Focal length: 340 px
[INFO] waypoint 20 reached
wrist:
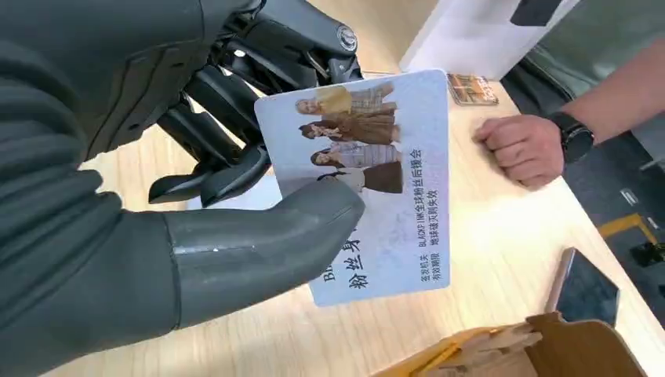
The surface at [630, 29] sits 24.1 in from the camera.
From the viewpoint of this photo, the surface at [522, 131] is 17.4 in away.
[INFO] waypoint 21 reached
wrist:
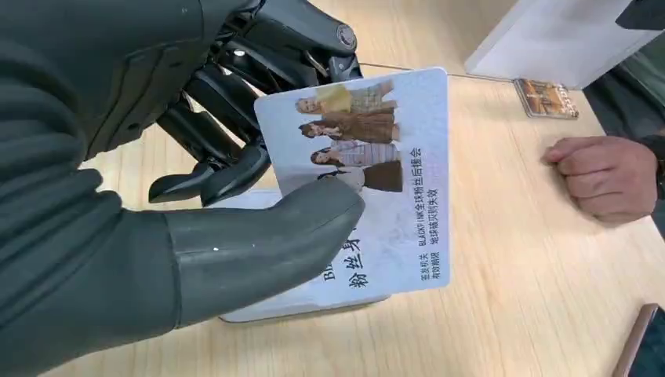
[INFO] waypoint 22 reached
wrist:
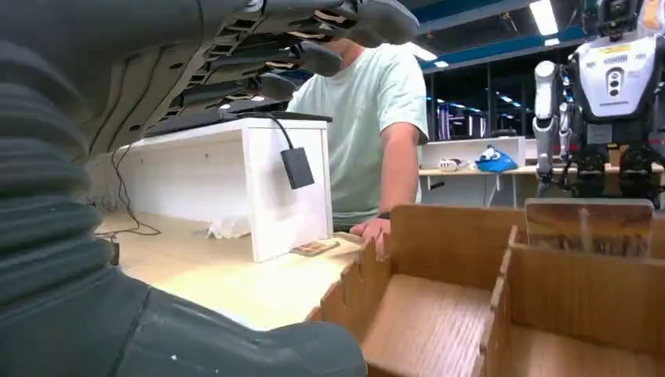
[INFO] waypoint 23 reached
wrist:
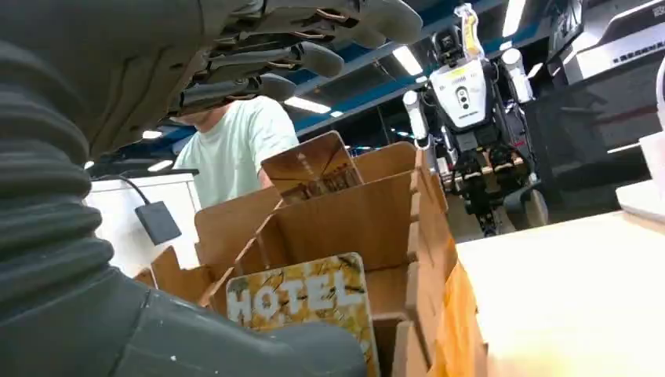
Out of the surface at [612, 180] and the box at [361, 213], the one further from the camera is the surface at [612, 180].
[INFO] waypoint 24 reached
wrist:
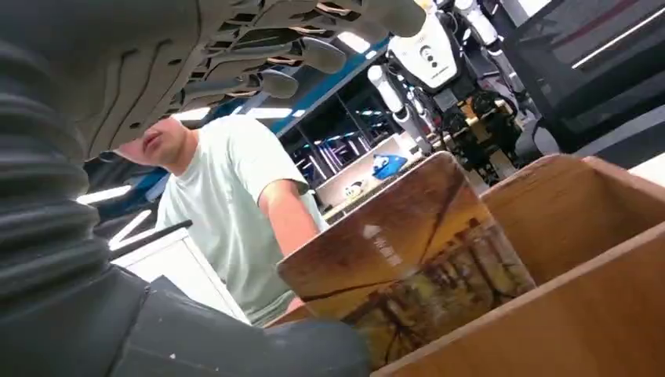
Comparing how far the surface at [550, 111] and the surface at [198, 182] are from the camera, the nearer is the surface at [198, 182].
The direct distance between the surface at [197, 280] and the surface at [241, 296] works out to 10.8 in.
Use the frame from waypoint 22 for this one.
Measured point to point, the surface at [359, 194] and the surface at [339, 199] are 2.5 in apart.
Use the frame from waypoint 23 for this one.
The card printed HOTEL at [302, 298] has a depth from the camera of 4.7 in.
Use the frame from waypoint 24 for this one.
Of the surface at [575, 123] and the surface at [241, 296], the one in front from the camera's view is the surface at [241, 296].
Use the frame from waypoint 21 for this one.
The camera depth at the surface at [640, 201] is 14.5 in.
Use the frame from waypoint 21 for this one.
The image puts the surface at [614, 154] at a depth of 14.6 in.
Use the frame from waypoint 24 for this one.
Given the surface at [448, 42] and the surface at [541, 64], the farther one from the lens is the surface at [448, 42].
